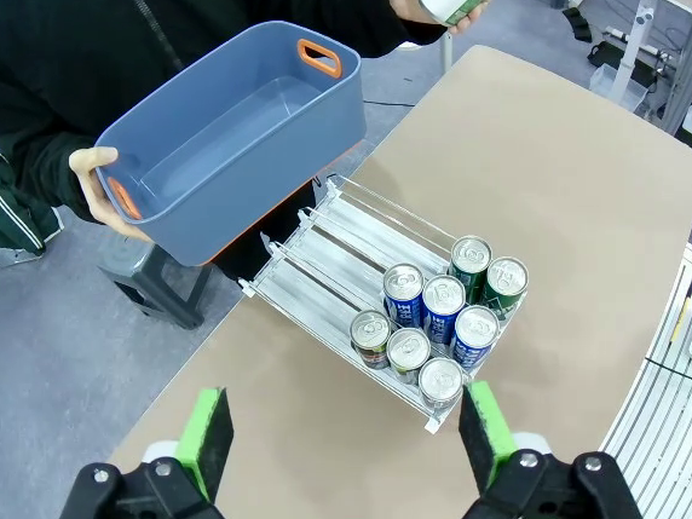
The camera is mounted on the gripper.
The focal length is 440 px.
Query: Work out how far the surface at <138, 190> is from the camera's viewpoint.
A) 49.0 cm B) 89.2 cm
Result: A)
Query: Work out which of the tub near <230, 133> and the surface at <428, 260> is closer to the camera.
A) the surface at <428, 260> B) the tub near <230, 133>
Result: B)
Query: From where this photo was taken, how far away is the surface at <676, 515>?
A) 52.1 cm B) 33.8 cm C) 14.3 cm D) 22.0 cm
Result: A)
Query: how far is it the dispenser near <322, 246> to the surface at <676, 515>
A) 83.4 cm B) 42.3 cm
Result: A)
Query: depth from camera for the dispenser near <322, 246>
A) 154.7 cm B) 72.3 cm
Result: B)
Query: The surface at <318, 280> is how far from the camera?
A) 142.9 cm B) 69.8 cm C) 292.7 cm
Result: B)
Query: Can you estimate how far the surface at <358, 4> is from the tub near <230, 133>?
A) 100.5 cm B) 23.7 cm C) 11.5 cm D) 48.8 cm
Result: B)
